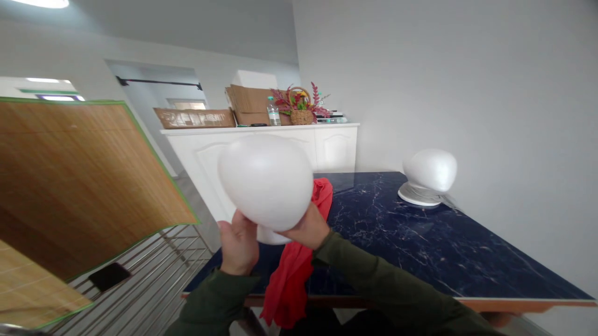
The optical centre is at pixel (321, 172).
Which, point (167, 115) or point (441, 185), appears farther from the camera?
point (167, 115)

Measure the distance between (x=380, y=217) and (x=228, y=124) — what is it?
0.954 m

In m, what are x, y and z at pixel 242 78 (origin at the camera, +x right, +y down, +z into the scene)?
(-0.463, -0.732, 0.864)

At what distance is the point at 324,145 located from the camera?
114.1 centimetres

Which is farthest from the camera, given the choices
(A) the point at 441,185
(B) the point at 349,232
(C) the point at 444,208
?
(C) the point at 444,208

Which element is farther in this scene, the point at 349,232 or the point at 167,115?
the point at 167,115

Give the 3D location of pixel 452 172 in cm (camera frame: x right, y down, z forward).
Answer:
(46.3, 0.2, 52.1)

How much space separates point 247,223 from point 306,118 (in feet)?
2.924

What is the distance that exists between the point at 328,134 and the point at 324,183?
21.31 inches

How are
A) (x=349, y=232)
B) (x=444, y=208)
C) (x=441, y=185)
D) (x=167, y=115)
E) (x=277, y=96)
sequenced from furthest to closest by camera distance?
(x=277, y=96) → (x=167, y=115) → (x=444, y=208) → (x=441, y=185) → (x=349, y=232)

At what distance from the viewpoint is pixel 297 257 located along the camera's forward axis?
1.177 feet

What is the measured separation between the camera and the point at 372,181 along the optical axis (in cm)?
86.2

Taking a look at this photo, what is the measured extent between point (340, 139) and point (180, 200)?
1.133 metres

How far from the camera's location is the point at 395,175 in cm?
96.0

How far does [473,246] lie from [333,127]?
3.367 ft

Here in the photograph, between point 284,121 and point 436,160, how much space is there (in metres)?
0.909

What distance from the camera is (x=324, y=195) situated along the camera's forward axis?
68.6cm

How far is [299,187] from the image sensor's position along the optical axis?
25.9 centimetres

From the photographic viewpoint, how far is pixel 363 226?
1.619 ft

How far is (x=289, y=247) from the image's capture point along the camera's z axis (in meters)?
0.394

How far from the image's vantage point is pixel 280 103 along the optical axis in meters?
0.898

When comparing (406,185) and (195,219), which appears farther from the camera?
(195,219)

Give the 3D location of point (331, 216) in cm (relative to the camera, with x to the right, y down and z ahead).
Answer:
(3.9, 22.2, 55.3)
